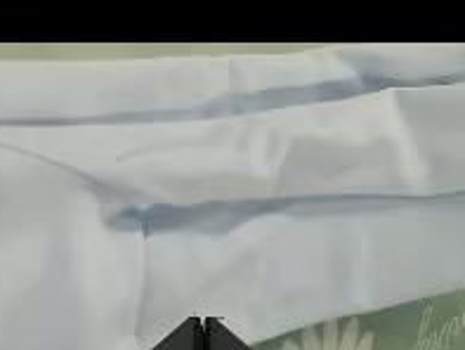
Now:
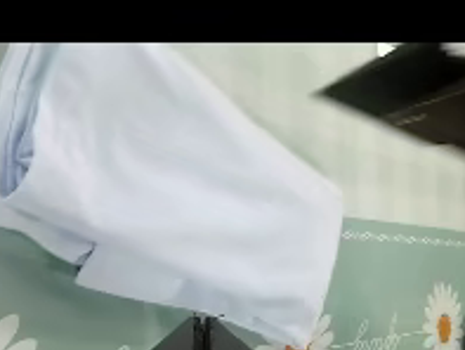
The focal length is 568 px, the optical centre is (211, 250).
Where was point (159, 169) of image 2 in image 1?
[25, 265]
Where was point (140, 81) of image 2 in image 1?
out of view
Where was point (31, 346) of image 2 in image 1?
out of view
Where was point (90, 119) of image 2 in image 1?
out of view
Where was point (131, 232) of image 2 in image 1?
out of view
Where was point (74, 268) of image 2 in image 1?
out of view
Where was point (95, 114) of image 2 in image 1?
out of view
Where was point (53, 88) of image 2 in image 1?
out of view
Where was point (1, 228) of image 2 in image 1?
out of view
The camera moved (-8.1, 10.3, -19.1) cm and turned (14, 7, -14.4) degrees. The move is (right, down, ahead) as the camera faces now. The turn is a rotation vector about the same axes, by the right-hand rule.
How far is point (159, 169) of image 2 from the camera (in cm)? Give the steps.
Match in image 1: (25, 265)
Lens distortion: small
With the camera's turn undone = (25, 265) rotated by (-14, -7, 14.4) degrees = (-77, 350)
Disparity in x = -77 − 159 = -236 px
Pixels from centre = -77 − 211 = -288 px
Depth = (focal length × move right − pixels from centre × move ahead) / disparity = (568 × (-8.1) − (-288) × (-19.1)) / (-236) = (-4600.8 − 5500.8) / (-236) = -10101.6 / (-236) = 42.8 cm
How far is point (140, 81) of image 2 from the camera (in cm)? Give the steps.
Match in image 1: out of view, so can't triangulate
Estimated depth ≈ 42.0 cm
